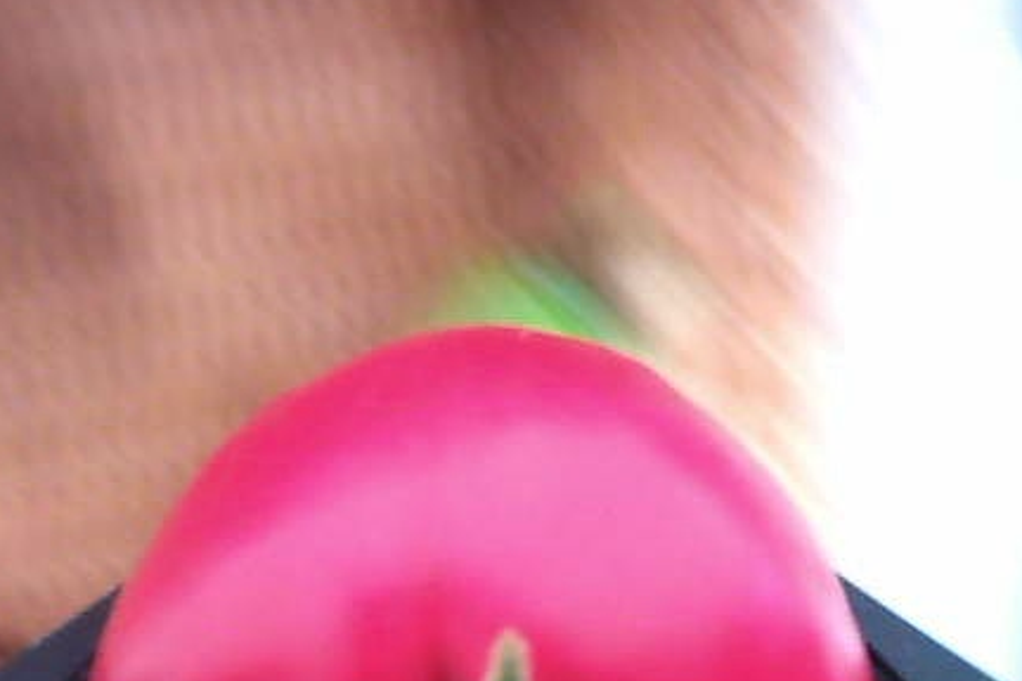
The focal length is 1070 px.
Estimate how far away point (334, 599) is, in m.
0.08
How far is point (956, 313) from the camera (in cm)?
23.4
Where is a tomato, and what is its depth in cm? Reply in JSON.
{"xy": [479, 618], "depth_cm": 7.6}
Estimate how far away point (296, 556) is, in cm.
7.9
